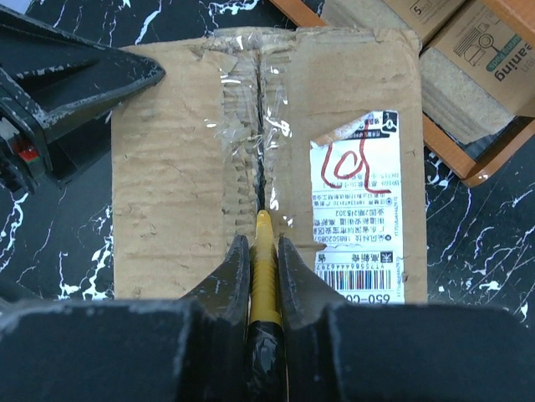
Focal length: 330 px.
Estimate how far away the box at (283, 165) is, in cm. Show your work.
Physical size ≈ 18.3 cm
Edges: (113, 165), (422, 165)
Apparent size = 422 - 113 = 309 px
Distance = focal length × physical size / apparent size = 330 × 18.3 / 309 = 19.5 cm
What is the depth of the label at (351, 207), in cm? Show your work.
Physical size ≈ 5.0 cm
Edges: (313, 209), (401, 206)
Apparent size = √((401 - 313)² + (209 - 206)²) = 88 px
Distance = focal length × physical size / apparent size = 330 × 5.0 / 88 = 18.8 cm
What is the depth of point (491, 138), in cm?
34.5
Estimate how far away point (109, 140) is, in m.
0.230
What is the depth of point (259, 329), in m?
0.089
